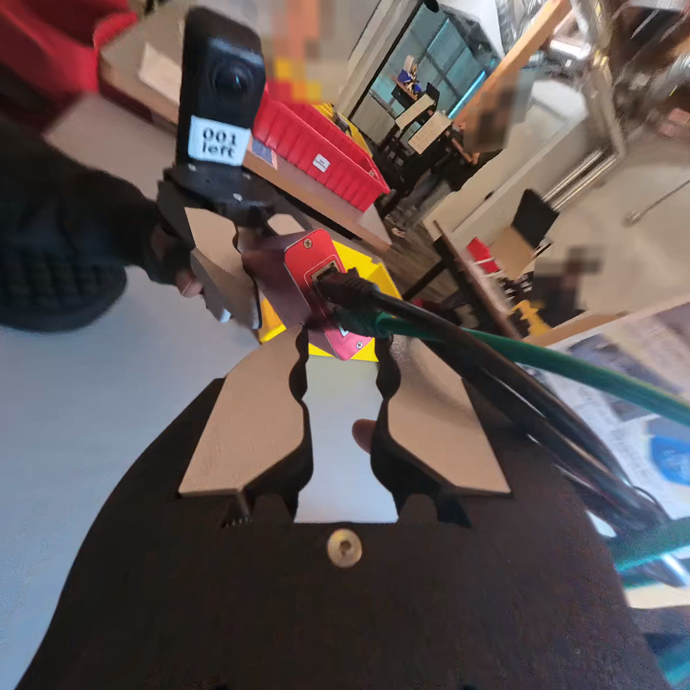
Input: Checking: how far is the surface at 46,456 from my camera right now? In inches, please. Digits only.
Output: 8.9
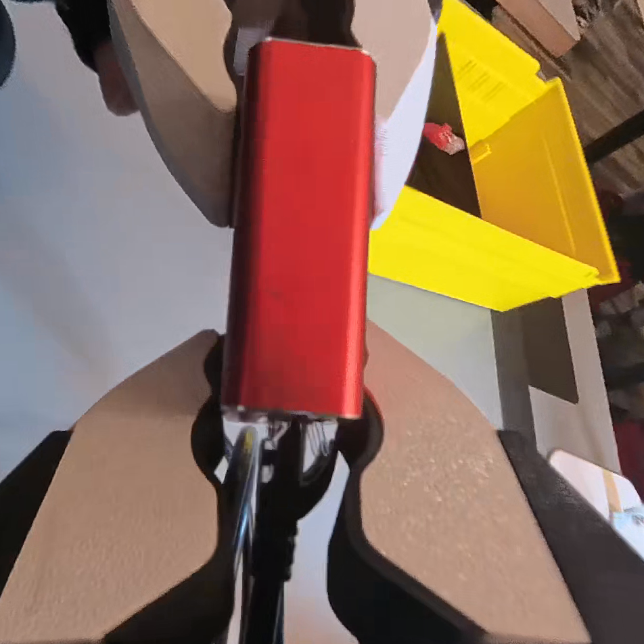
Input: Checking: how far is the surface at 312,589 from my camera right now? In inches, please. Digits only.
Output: 11.7
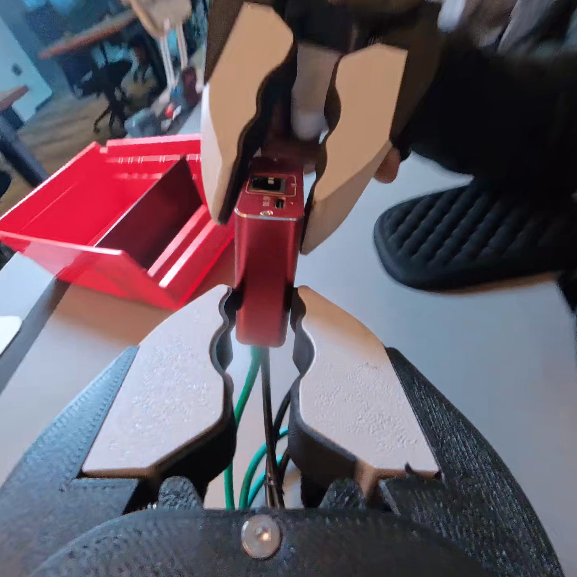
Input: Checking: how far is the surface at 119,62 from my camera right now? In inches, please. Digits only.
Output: 123.6
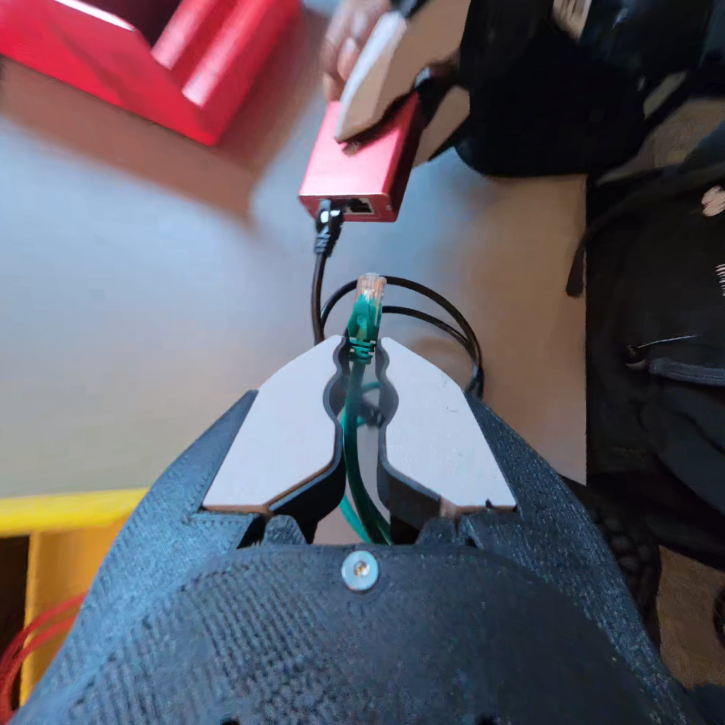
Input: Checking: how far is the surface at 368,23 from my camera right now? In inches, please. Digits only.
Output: 6.1
